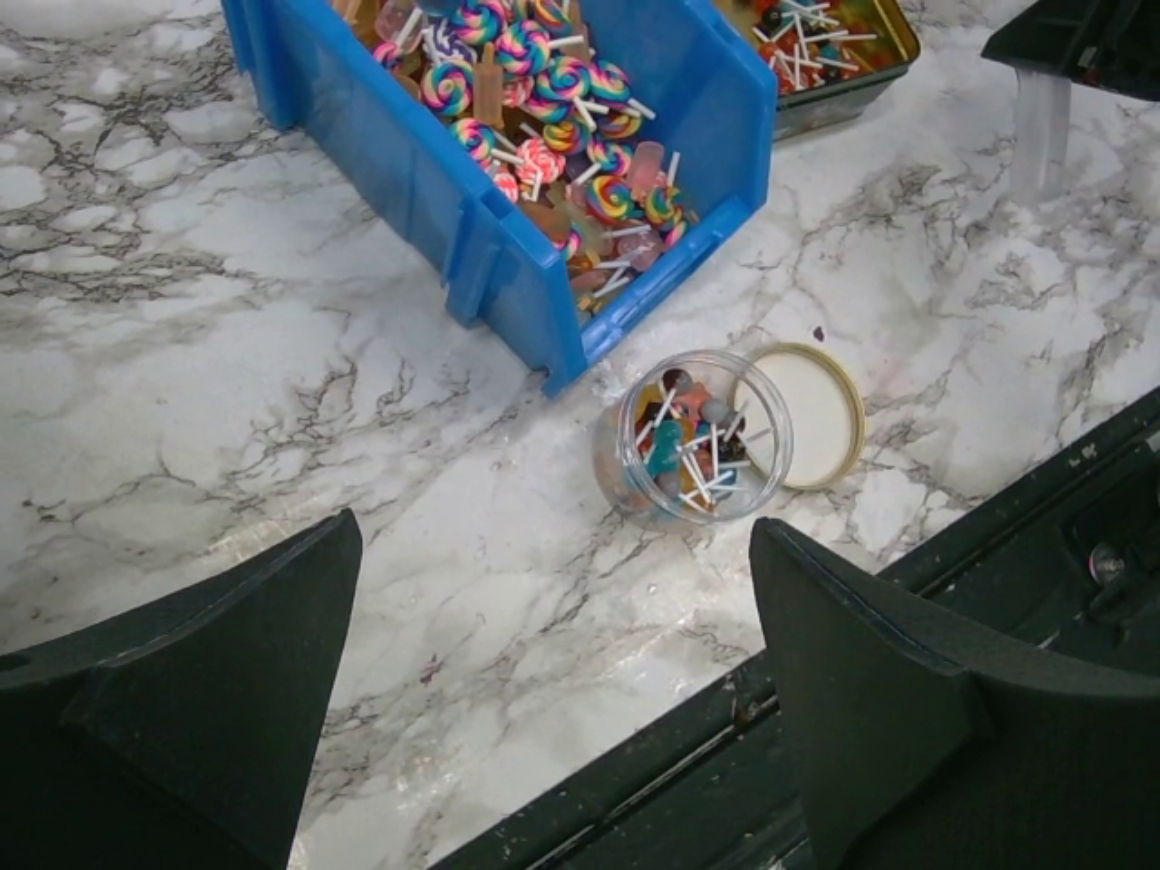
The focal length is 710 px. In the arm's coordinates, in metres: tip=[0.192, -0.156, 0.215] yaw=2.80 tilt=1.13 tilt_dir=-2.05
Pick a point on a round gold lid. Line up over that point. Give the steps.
Round gold lid: pixel (807, 414)
Where the gripper would land: (454, 580)
Offset right in the image ≈ 0.201 m
Offset up in the image ≈ 0.098 m
Image right, in the arm's axes = (cos(yaw), sin(yaw)) = (cos(2.80), sin(2.80)) = (-0.942, 0.335)
Image up, in the arm's axes = (-sin(yaw), cos(yaw)) = (-0.335, -0.942)
Move = offset right × image right + offset up × image up = 0.201 × (-0.942, 0.335) + 0.098 × (-0.335, -0.942) = (-0.222, -0.025) m
Target = tip + move = (0.192, -0.156) + (-0.222, -0.025) = (-0.030, -0.181) m
Distance to move = √((-0.222)² + (-0.025)²) = 0.223 m
Already lined up (within 0.02 m)? 0.223 ≥ 0.02, so no
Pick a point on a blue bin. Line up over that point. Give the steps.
Blue bin: pixel (454, 218)
Where the gripper would land: (454, 580)
Offset right in the image ≈ -0.014 m
Offset up in the image ≈ 0.139 m
Image right, in the arm's axes = (cos(yaw), sin(yaw)) = (cos(2.80), sin(2.80)) = (-0.942, 0.335)
Image up, in the arm's axes = (-sin(yaw), cos(yaw)) = (-0.335, -0.942)
Move = offset right × image right + offset up × image up = -0.014 × (-0.942, 0.335) + 0.139 × (-0.335, -0.942) = (-0.033, -0.136) m
Target = tip + move = (0.192, -0.156) + (-0.033, -0.136) = (0.159, -0.292) m
Distance to move = √((-0.033)² + (-0.136)²) = 0.140 m
Already lined up (within 0.02 m)? 0.140 ≥ 0.02, so no
